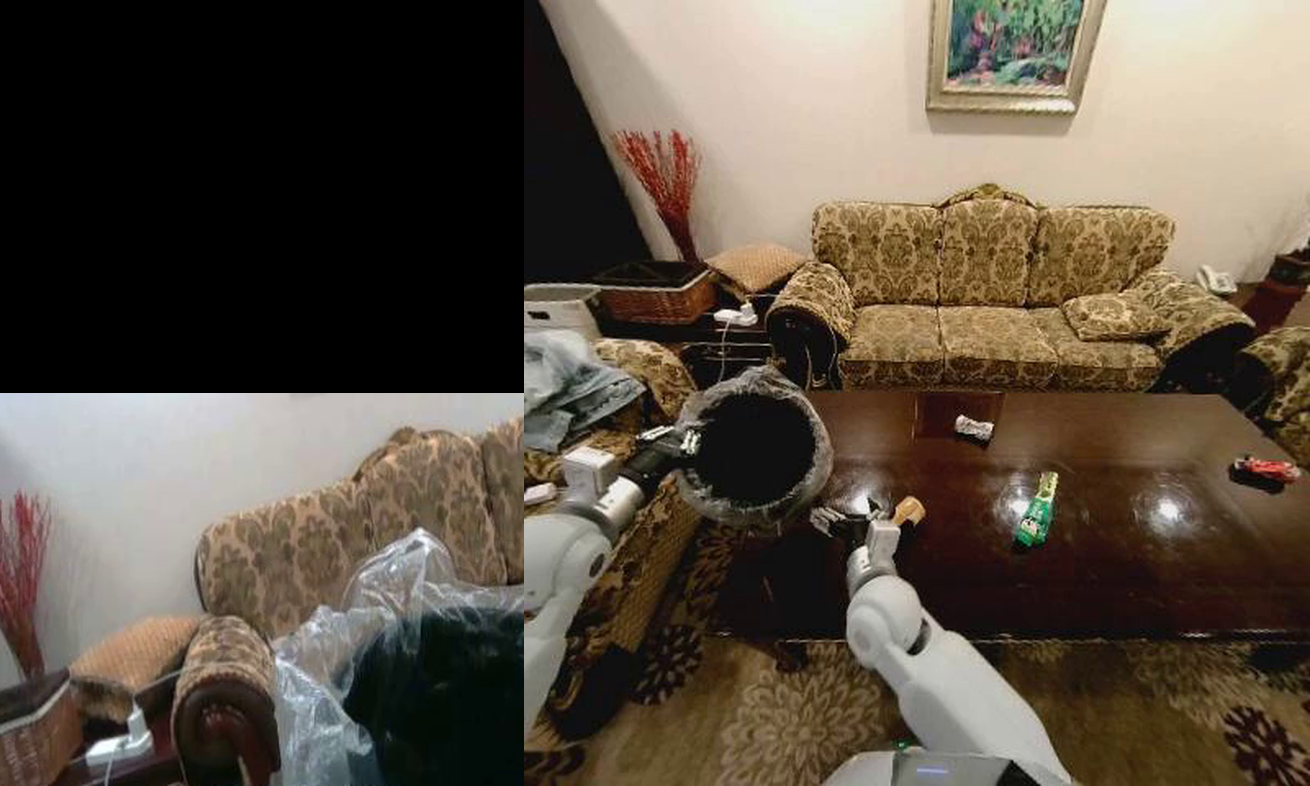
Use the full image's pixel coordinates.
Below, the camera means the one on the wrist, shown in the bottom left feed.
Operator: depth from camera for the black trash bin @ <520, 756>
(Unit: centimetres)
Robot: 26 cm
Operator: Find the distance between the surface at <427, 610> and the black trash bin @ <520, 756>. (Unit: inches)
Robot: 4 in
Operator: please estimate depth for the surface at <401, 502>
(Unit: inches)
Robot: 76 in
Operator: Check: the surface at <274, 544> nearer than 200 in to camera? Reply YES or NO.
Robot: YES
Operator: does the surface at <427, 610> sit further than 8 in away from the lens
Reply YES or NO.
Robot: YES
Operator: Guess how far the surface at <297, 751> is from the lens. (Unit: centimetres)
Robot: 20 cm
